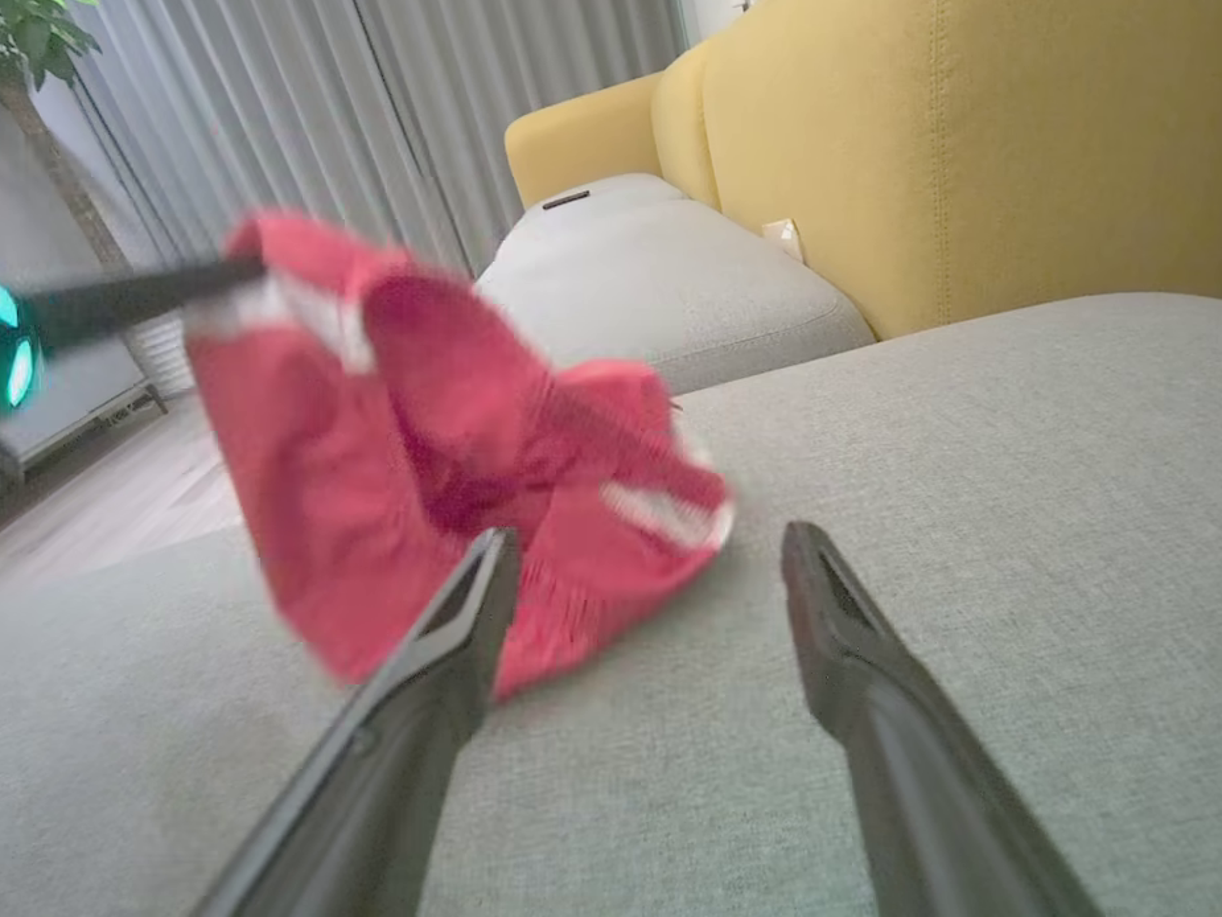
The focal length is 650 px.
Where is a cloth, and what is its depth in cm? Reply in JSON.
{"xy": [408, 436], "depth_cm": 25.1}
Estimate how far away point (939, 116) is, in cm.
52.7
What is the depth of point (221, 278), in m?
0.247
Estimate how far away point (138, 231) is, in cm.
340.9
